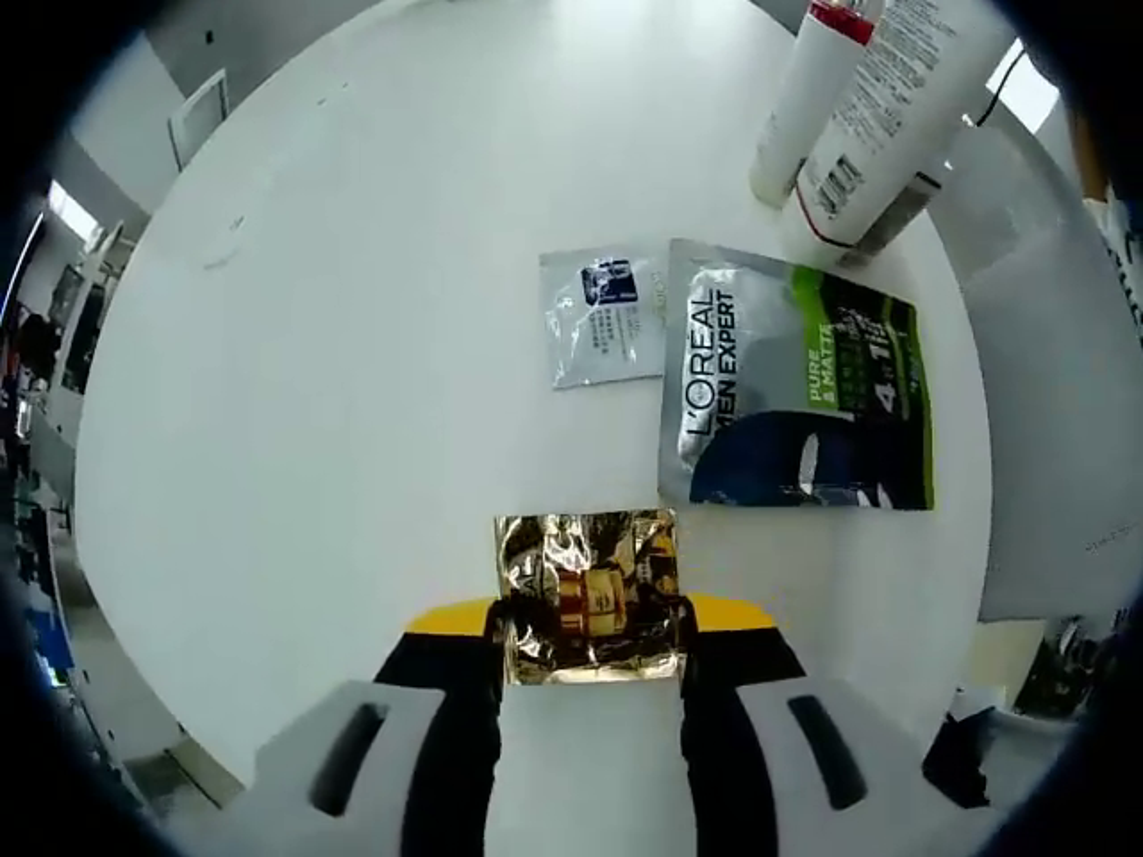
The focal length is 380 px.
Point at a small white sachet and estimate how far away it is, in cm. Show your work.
Pixel: (604, 318)
Opposite edges: (545, 322), (664, 308)
Size in pixels = sqrt((664 - 545)^2 + (322 - 308)^2) = 120 px
Actual size ≈ 5.1 cm
Depth = focal length * actual size / size in pixels = 380 * 5.1 / 120 = 16.1 cm
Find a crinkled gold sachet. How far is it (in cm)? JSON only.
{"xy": [590, 607], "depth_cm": 11.4}
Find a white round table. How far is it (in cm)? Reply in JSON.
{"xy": [358, 357], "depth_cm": 15.3}
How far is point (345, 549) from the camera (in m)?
0.135
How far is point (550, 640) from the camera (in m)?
0.113
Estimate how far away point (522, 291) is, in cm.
15.6
